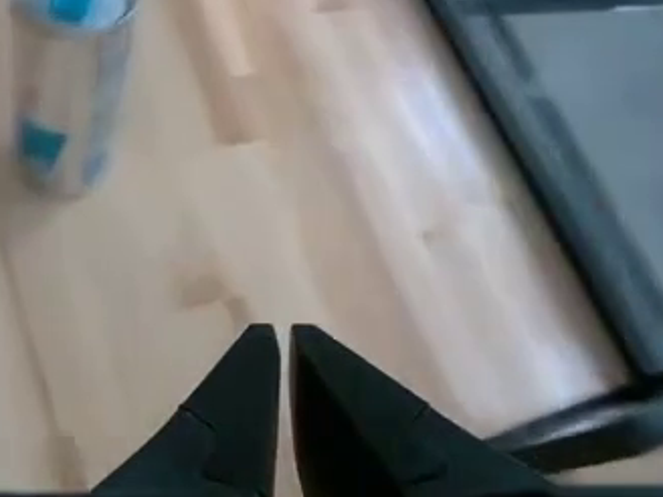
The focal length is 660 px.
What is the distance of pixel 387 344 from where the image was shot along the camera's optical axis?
394 mm

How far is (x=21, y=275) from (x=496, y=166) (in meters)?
0.331

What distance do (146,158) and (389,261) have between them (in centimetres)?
16.2

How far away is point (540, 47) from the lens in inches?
78.04

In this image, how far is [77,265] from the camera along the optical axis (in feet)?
1.113

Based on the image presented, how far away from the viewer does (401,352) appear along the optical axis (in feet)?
1.298

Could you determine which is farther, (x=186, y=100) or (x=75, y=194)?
(x=186, y=100)

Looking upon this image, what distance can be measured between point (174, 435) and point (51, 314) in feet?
0.942

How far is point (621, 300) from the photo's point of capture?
0.457 metres

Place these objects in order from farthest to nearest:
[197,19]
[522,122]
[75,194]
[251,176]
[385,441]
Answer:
[522,122] > [197,19] > [251,176] > [75,194] > [385,441]

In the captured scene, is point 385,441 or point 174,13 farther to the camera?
point 174,13

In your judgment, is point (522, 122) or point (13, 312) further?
point (522, 122)

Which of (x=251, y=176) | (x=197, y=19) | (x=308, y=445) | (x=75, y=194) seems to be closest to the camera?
(x=308, y=445)

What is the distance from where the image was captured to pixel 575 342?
0.449 meters

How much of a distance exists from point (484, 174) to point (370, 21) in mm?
146

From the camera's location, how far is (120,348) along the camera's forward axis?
0.331 metres

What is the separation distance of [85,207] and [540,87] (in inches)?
68.97

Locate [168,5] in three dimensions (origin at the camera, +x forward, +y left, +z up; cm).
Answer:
(44.1, 11.2, 16.8)

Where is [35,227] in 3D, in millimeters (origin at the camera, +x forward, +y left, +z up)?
(339, 161, 12)

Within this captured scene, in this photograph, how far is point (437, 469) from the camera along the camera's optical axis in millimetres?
64

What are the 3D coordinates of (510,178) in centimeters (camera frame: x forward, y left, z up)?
(49.1, -12.5, 5.0)

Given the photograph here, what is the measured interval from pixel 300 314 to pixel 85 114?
0.164 meters

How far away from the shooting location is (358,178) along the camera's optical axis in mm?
438
